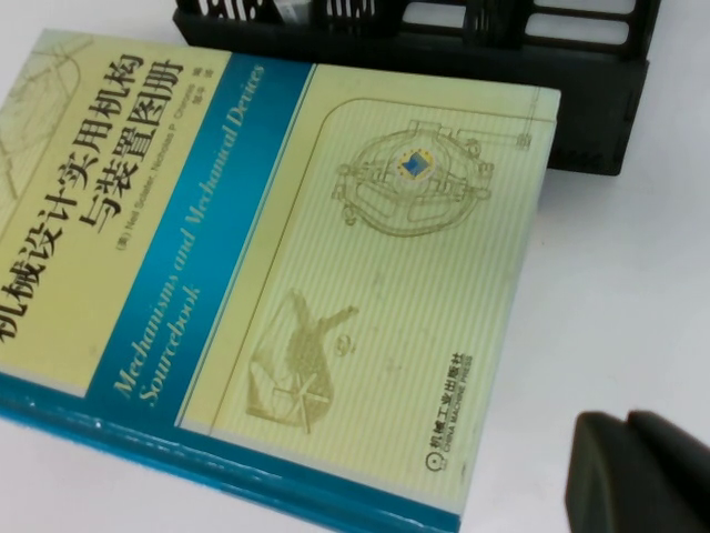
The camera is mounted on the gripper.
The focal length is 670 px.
Prompt: Compute the depth of the white table @ column 620, row 289 in camera coordinates.
Response: Around 35 cm

Prompt: Compute the depth of pixel column 239, row 394 in camera coordinates.
Response: Around 26 cm

Prompt: Compute the depth of pixel column 414, row 444 in camera coordinates.
Response: Around 24 cm

Prompt: Compute the depth of pixel column 342, row 119 in camera coordinates.
Response: Around 30 cm

Prompt: Compute the depth of pixel column 311, row 187 in camera coordinates.
Response: Around 29 cm

Prompt: Compute the depth of pixel column 564, row 432 in camera coordinates.
Response: Around 33 cm

